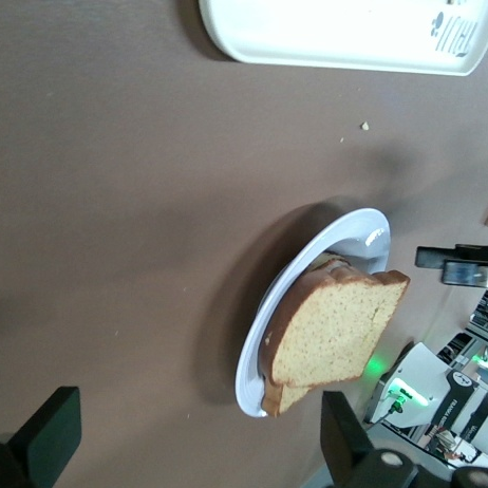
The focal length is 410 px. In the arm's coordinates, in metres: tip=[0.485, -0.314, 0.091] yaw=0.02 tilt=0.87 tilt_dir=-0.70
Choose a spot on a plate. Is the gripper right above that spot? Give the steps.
Plate: pixel (358, 237)
Going straight down, the gripper lands at: (87, 296)
Gap right in the image ≈ 0.239 m
Gap up in the image ≈ -0.056 m, after correcting for the viewing angle (in raw pixels, the point is above the landing spot)
Image right, in the arm's axes = (cos(yaw), sin(yaw)) = (cos(0.02), sin(0.02)) = (1.000, 0.020)
Image up, in the arm's axes = (-sin(yaw), cos(yaw)) = (-0.020, 1.000)
Move = gap right · image right + gap up · image up = 0.239 · (1.000, 0.020) + (-0.056) · (-0.020, 1.000) = (0.240, -0.051) m
New position = tip + move = (0.485, -0.314) + (0.240, -0.051) = (0.725, -0.365) m
Distance to move = √(0.240² + (-0.051)²) = 0.245 m
Lined up (within 0.02 m)? 0.245 ≥ 0.02, so no
